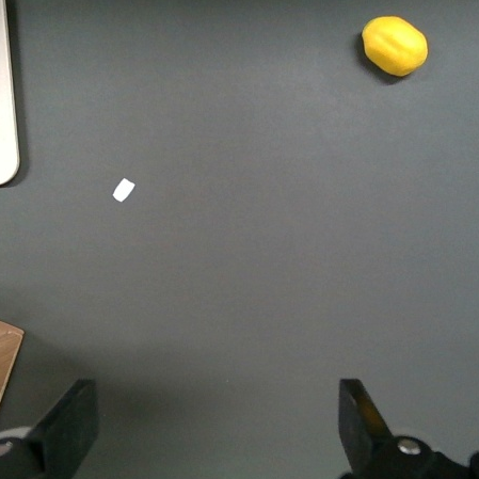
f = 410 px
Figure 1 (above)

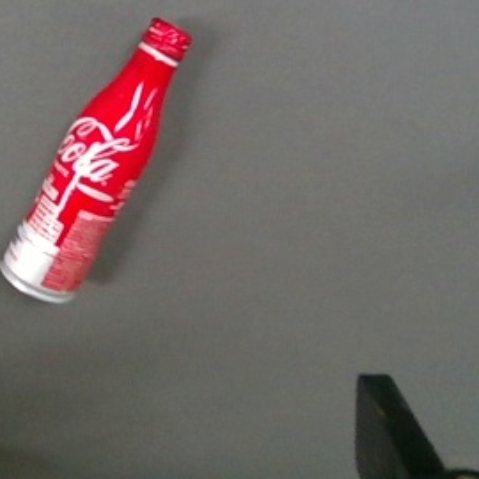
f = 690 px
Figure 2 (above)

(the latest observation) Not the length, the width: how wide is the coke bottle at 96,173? Just about 5.0 centimetres.
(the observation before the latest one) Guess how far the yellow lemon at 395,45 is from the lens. Its depth is about 48.4 centimetres.
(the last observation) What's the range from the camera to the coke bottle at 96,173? 40.1 centimetres from the camera.
